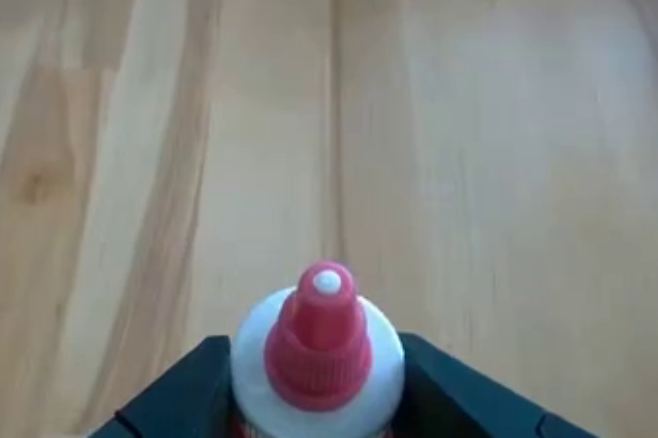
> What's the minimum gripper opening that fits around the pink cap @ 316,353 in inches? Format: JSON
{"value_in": 0.6}
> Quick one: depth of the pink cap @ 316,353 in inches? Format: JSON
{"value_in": 3.4}
